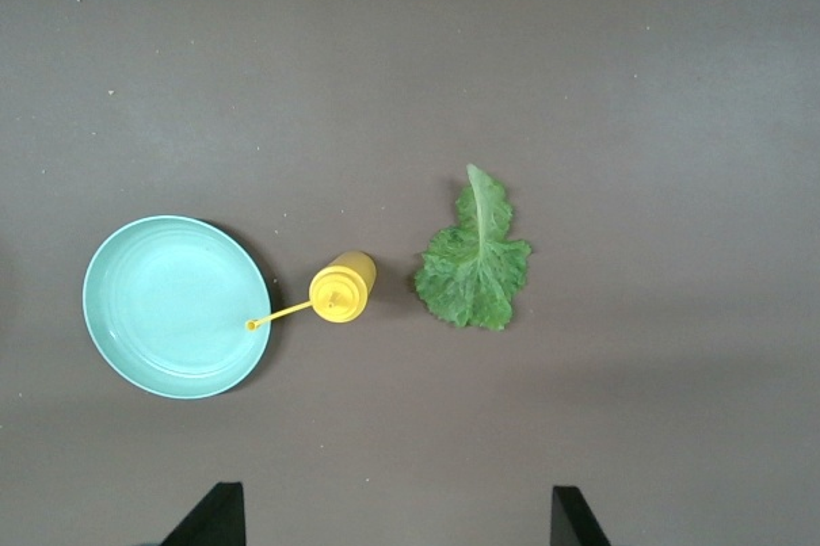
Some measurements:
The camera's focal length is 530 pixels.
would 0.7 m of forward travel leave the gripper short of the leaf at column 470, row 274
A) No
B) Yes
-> A
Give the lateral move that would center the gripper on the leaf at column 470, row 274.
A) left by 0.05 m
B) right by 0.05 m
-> B
